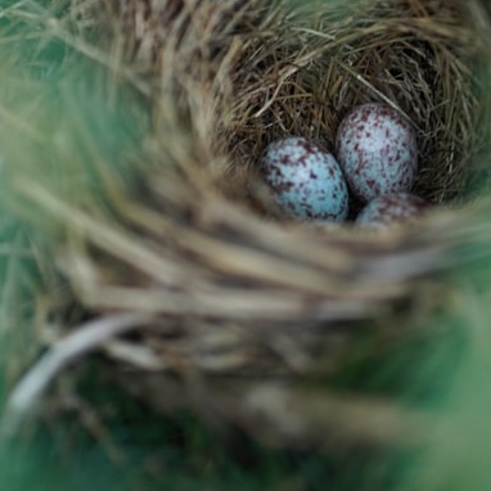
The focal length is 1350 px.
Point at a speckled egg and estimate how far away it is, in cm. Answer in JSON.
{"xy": [377, 151], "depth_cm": 26.7}
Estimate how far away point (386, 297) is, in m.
0.185
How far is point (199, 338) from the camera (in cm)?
18.7
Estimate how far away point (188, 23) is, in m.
0.239
